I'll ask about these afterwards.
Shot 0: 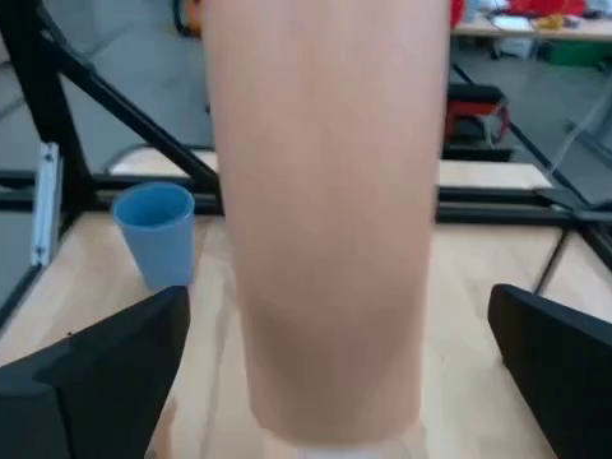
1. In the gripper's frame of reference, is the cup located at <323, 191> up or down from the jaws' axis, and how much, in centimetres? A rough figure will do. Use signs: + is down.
-3
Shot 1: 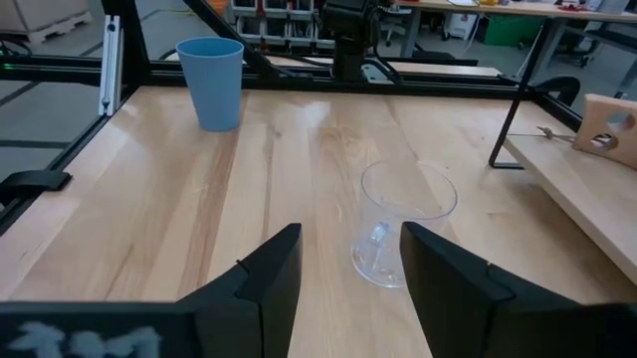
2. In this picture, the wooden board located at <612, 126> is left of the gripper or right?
right
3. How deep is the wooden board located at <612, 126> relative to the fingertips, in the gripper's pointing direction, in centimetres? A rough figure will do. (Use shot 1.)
26
